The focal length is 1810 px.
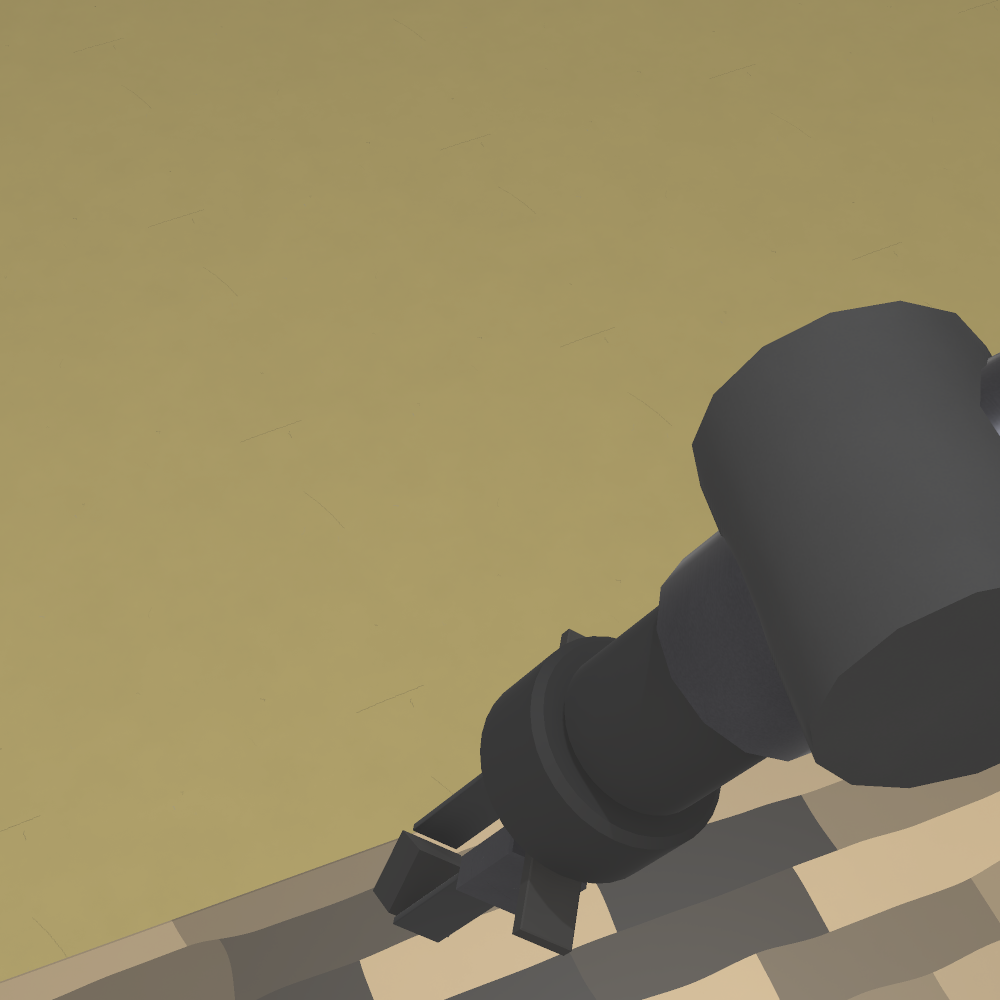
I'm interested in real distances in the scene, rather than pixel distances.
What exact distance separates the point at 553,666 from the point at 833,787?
392 millimetres

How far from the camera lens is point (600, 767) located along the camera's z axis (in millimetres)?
571

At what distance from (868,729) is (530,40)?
218.0 cm

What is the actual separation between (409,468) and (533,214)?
0.451 metres

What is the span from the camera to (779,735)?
52.2 centimetres

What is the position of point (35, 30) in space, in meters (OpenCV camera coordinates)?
(-0.655, -0.663, 2.556)

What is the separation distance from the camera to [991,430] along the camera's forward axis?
47.4 centimetres

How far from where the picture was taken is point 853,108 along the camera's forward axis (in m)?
2.436

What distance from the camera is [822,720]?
18.27 inches

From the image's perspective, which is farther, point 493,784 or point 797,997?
point 797,997

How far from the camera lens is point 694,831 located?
1.947 feet

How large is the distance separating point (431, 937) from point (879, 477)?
307 millimetres

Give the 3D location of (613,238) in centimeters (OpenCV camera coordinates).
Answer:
(14.2, -32.8, 227.0)

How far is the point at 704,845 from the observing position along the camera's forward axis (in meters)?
0.921

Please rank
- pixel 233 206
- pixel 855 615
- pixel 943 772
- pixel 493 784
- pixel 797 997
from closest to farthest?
pixel 855 615 < pixel 943 772 < pixel 493 784 < pixel 797 997 < pixel 233 206

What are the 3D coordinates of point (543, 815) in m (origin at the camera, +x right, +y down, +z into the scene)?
(0.014, 0.101, 0.583)

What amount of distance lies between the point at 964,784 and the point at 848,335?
512 millimetres

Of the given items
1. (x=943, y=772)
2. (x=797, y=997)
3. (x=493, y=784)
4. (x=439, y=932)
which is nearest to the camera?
(x=943, y=772)

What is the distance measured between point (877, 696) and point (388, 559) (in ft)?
4.910

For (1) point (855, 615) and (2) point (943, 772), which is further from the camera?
(2) point (943, 772)

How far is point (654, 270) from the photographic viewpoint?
7.324ft

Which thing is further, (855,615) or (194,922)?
(194,922)

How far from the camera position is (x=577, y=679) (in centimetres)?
58.6
